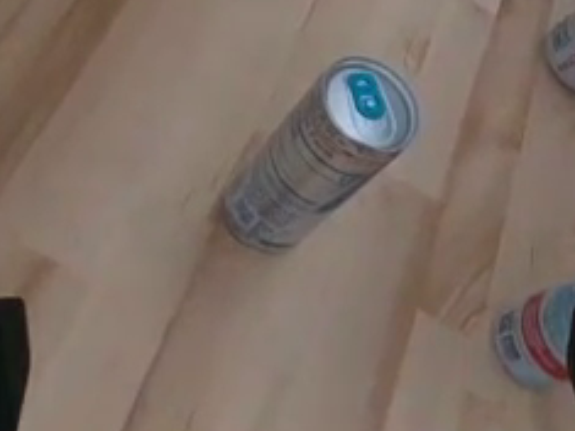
From where this photo was taken, how far away is the point at 148,86? I need it in millimetres. Roughly is fine.
About 485 mm
does the camera sit more than 600 mm from the point at 1,108
Write 1 for yes and 0 for no.
0
Checking: how far is the point at 272,302 from my camera right now? I need it in millimetres. Roughly is fine.
About 466 mm
Give me the direct distance from the point at 260,184 to the point at 148,86. I need it in millimetres. Roughly is fine.
About 110 mm
At what distance from the camera does the point at 3,145 appear? I need it in millimetres. Roughly is fine.
About 434 mm
Distance between the point at 3,145 and the point at 439,312 please
I need it in millimetres. Roughly is fine.
About 284 mm
Depth reading at the point at 380,429? I need it in millimetres. Roughly is fine.
About 463 mm
